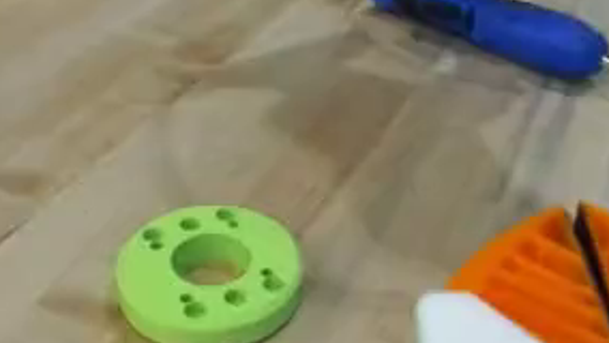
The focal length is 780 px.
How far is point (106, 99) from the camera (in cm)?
51.0
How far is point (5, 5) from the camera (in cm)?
60.4
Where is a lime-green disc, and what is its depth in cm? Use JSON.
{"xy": [209, 264], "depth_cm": 39.5}
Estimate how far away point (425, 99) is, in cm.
55.3
